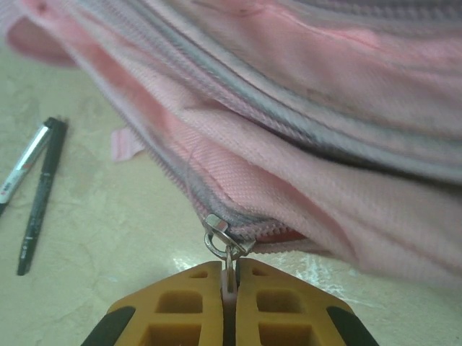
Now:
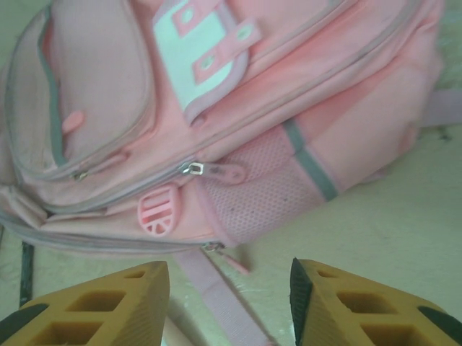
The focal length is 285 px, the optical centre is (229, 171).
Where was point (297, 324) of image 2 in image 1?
on the gripper
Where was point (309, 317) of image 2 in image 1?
on the gripper
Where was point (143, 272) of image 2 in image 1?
on the gripper
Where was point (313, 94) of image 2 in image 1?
out of view
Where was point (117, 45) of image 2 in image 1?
out of view
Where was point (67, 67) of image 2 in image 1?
out of view
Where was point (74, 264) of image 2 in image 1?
[91, 205]
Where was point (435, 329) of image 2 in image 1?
on the gripper
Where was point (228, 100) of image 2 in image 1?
out of view
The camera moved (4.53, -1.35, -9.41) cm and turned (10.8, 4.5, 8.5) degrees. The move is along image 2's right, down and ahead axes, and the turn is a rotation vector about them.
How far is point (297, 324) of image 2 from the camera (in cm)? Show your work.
Same point in image 1: it moves with the camera, so can't triangulate
Depth by eye ≈ 8.8 cm
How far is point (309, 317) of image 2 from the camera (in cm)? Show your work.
Same point in image 1: it moves with the camera, so can't triangulate
Depth by eye ≈ 7.5 cm
